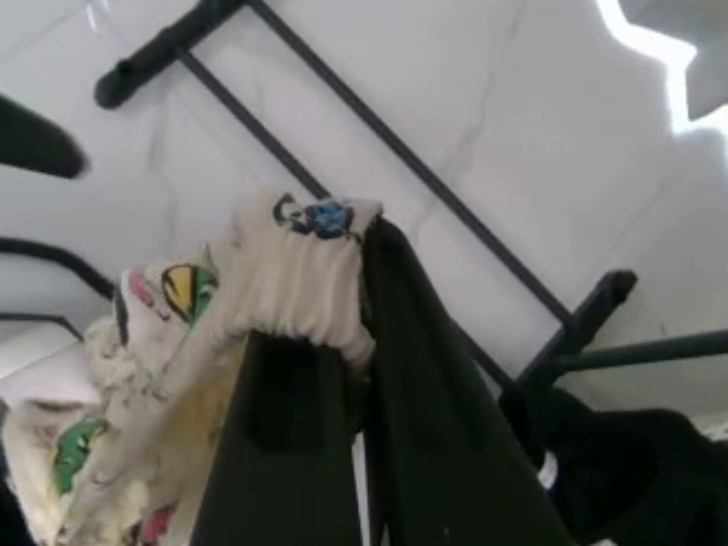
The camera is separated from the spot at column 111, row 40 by 97.4 cm.
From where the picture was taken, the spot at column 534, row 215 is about 114.3 cm away.
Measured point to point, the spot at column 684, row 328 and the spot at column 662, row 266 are 10.2 cm apart.
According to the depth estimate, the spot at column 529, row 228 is 113.5 cm from the camera.
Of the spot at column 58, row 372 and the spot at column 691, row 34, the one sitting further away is the spot at column 691, row 34.
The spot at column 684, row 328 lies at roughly 118.3 cm from the camera.
